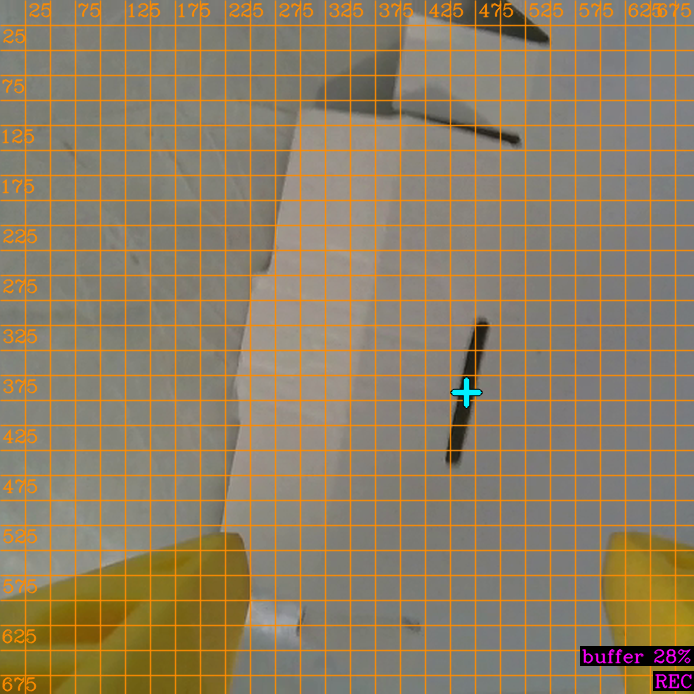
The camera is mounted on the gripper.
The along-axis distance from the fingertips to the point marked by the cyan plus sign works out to 8.6 centimeters.
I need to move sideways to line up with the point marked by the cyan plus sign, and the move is 1.3 centimeters right.
